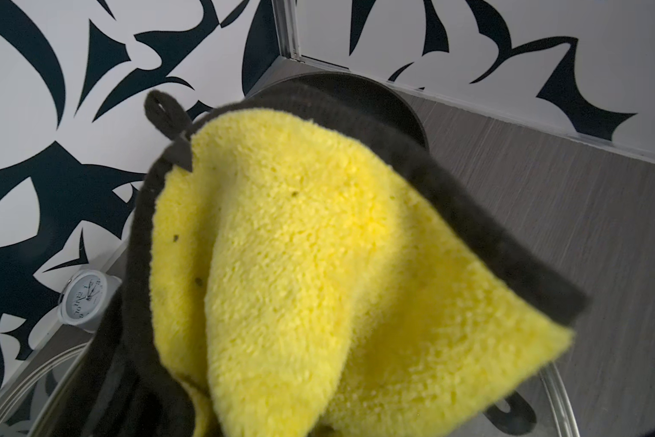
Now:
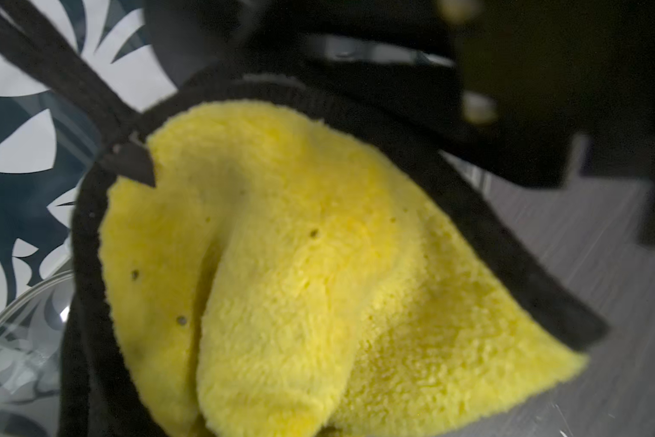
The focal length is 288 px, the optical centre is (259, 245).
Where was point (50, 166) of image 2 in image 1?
[34, 233]
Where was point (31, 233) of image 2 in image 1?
[18, 305]
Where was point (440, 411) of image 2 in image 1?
moved
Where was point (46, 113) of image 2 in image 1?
[28, 181]
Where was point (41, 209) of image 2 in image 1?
[27, 279]
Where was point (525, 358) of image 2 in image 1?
moved
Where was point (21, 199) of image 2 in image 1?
[5, 273]
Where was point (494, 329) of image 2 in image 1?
moved
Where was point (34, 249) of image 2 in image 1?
[22, 321]
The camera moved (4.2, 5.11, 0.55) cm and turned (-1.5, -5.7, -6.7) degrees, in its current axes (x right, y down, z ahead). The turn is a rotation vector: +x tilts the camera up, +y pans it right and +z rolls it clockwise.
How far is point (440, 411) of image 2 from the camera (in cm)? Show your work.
Same point in image 1: it moved, so can't triangulate
Estimated depth ~ 5.8 cm
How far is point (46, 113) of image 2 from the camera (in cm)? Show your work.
Same point in image 1: (28, 181)
Lens distortion: small, but non-square pixels can throw off triangulation
Estimated depth ~ 40.5 cm
